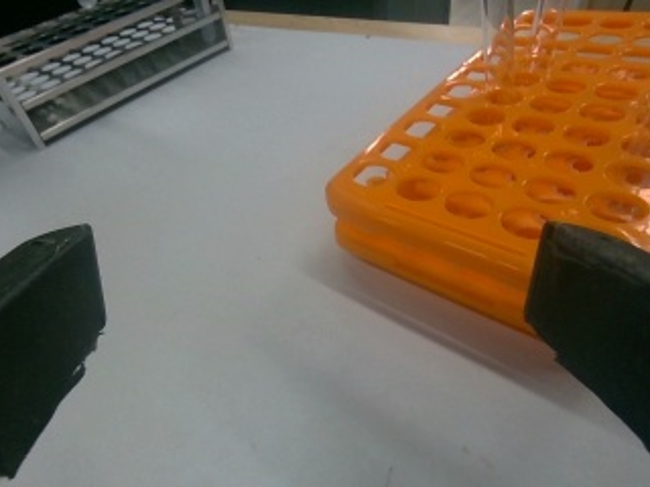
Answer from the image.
Which is the more faraway one, the point at (474, 226) or the point at (391, 321)? -> The point at (391, 321).
Distance from camera: which is greater, the point at (313, 457) or the point at (494, 147)? -> The point at (494, 147).
Depth estimate for the point at (600, 394), please. -> 7.9cm.
what is distance between the point at (494, 147) and the point at (415, 35) -> 35.3cm.
Which is at a greater distance from the camera, the point at (415, 35) or the point at (632, 33)? -> The point at (415, 35).
Distance, the point at (632, 33) to the point at (391, 321)? -> 23.4cm.
What's the straight distance from the point at (313, 457) over to the point at (474, 226)? -> 10.5cm.
